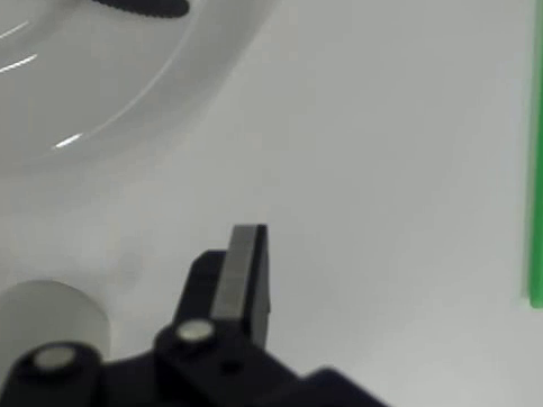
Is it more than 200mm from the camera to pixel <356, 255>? Yes.
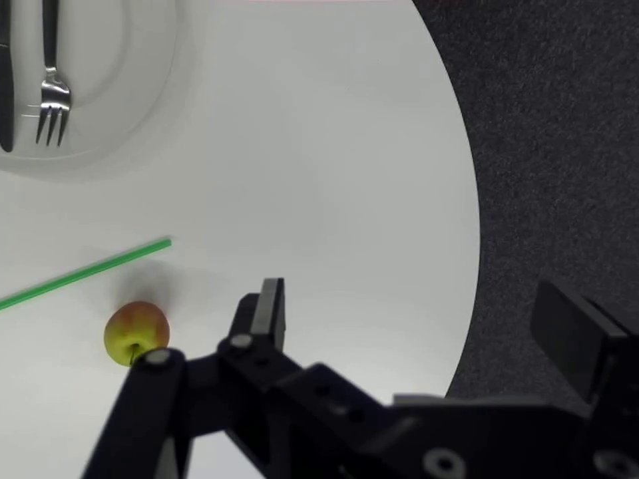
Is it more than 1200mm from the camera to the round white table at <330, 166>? No.
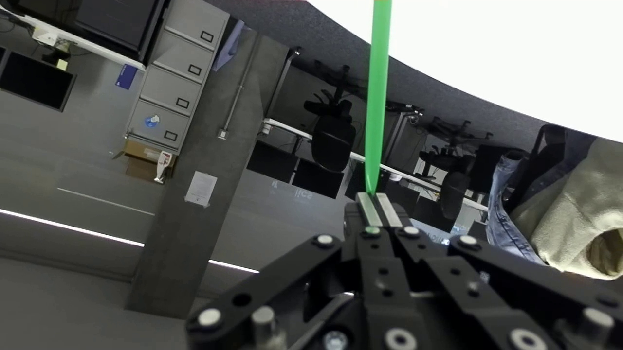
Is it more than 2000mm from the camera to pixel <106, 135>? Yes.
